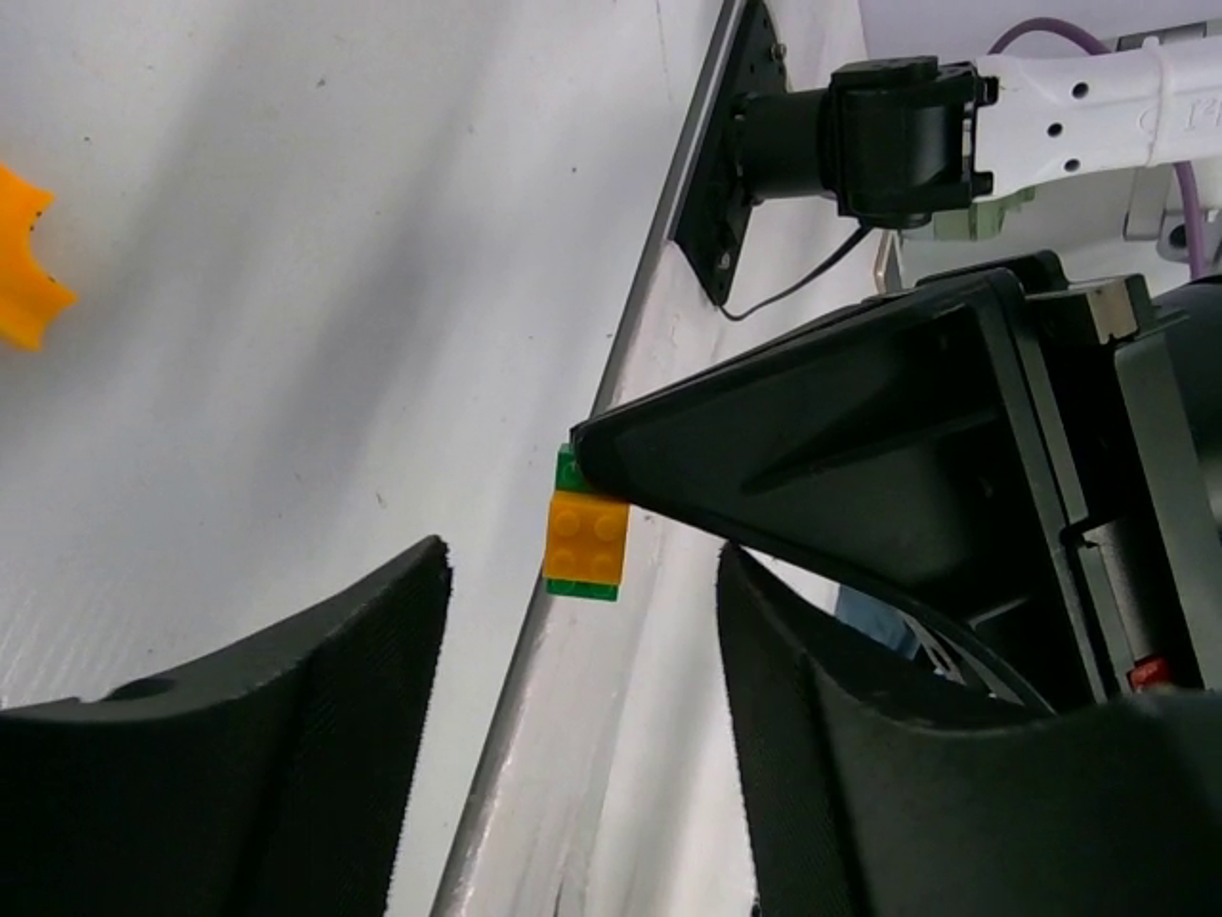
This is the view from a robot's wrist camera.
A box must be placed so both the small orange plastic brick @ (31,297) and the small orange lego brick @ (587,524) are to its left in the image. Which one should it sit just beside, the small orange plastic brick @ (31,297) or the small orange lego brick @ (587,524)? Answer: The small orange lego brick.
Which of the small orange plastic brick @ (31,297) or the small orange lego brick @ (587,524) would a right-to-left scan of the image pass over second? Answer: The small orange plastic brick.
